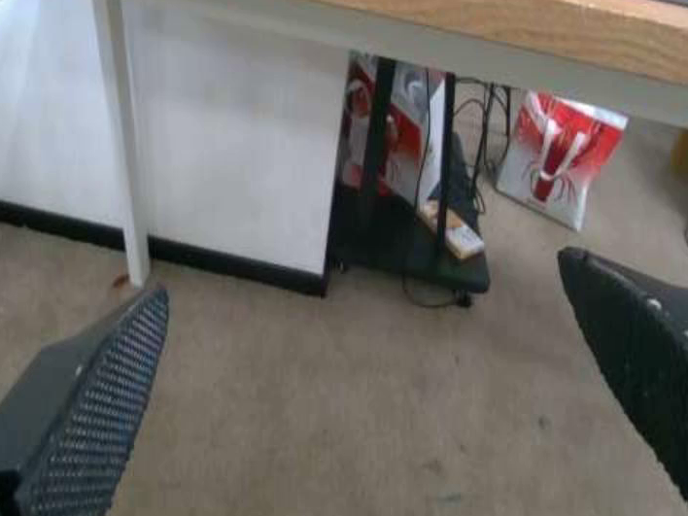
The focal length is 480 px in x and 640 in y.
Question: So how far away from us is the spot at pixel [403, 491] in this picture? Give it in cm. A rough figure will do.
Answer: Somewhere near 87 cm.

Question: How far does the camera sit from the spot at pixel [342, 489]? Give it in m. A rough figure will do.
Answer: Around 0.85 m.

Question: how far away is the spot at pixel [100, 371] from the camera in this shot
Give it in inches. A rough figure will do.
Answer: About 4 in from the camera.

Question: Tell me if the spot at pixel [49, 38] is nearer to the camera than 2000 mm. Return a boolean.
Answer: true

